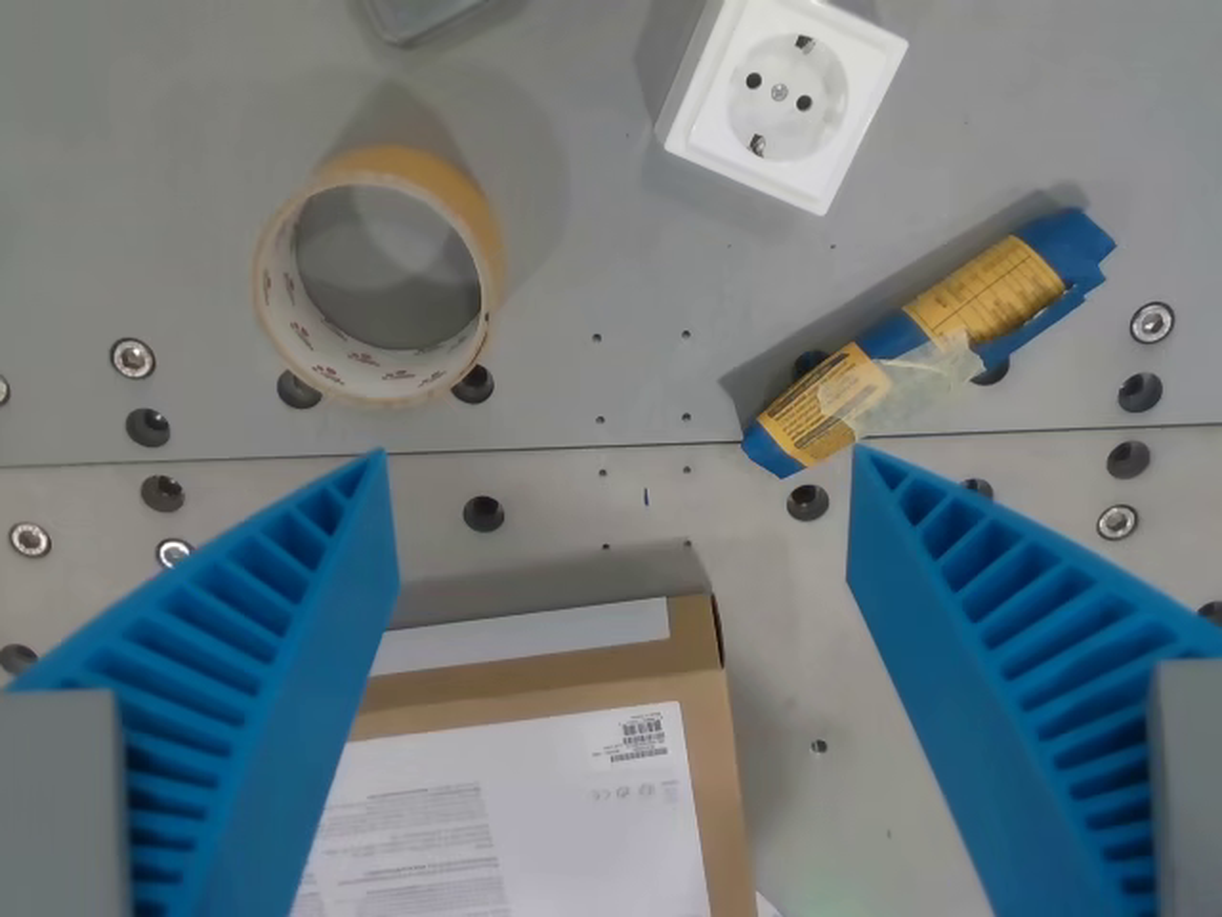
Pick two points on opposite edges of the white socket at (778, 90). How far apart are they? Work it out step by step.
Real span ≈ 6.5 cm
Opposite edges: (688, 51), (865, 128)
Apparent span = √((865 − 688)² + (128 − 51)²) = 193 px
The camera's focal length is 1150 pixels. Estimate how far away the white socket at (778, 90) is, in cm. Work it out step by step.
Depth = focal length × real span ÷ apparent span = 1150 × 6.5 ÷ 193 = 38.7 cm
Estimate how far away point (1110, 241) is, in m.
0.43
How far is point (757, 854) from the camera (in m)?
0.59
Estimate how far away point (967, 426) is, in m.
0.49
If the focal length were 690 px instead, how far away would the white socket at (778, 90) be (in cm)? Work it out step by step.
Depth = focal length × real span ÷ apparent span = 690 × 6.5 ÷ 193 = 23.2 cm
